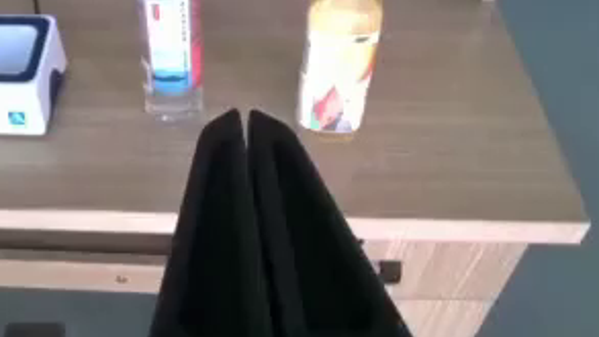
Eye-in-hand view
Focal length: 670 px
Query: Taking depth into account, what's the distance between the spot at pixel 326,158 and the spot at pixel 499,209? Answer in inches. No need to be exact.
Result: 6 in
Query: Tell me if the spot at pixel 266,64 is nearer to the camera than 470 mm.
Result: No
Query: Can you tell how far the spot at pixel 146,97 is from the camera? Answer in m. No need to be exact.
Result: 0.67 m
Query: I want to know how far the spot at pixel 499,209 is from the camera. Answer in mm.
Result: 609 mm
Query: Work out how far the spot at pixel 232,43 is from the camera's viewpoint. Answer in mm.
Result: 740 mm
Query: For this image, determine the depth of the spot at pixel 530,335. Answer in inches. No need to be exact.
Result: 57 in
